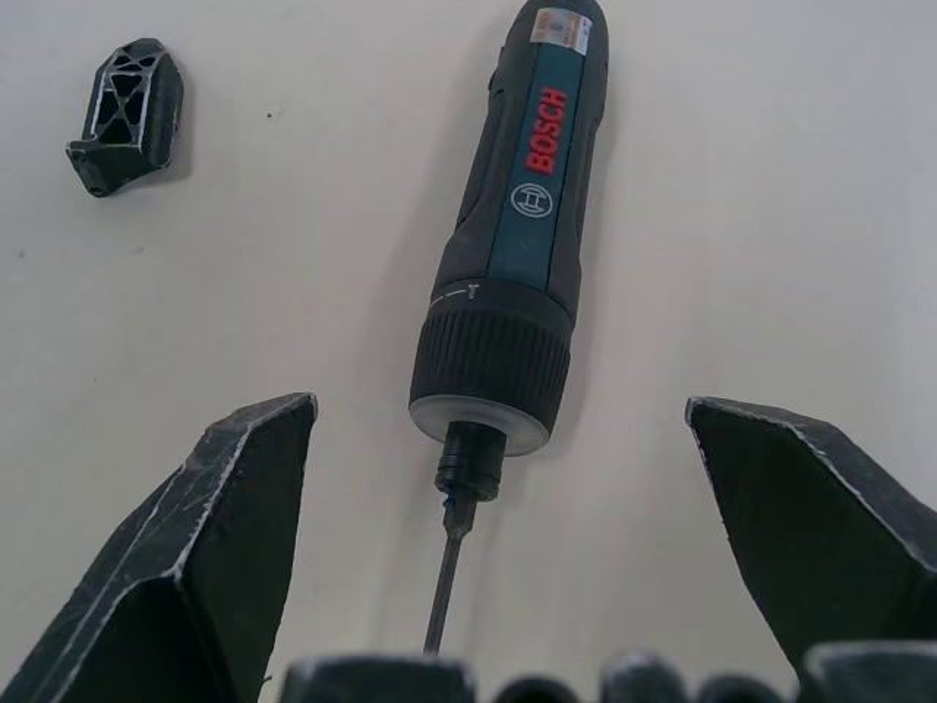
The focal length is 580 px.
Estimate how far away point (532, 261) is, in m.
0.146
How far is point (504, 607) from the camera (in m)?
0.134
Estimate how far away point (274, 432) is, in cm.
8.2
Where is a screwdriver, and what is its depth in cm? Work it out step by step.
Position in the image: (492, 350)
Endpoints: (427, 312), (570, 336)
Apparent size = sqrt((570 - 427)^2 + (336 - 312)^2) = 145 px
True size ≈ 3.6 cm
Depth = focal length * true size / apparent size = 580 * 3.6 / 145 = 14.4 cm
